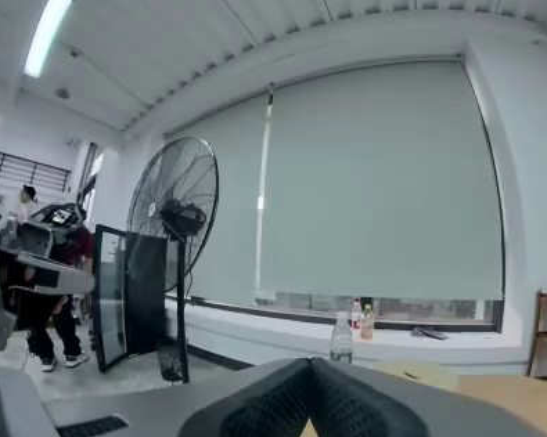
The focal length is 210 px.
1. Give the depth of the point at 234,186 relative to the camera.
2.08 metres
2. In the actual world, the point at 447,143 is how far from the point at 374,155?
0.57 metres
3. What's the depth of the point at 273,339 in this frame?
1.31 metres
4. In three-dimensional space, how far apart are the point at 452,76 and the point at 243,303?
2.73 metres
5. closer to camera: the point at 223,174 or the point at 374,155?
The point at 374,155
6. Compute the depth of the point at 452,76 in camera coordinates.
1.28 metres
7. How much distance separates the camera from the point at 243,303?
1.75 metres
8. I need to know if the point at 447,143 is closer than 2 metres to the camera.
Yes
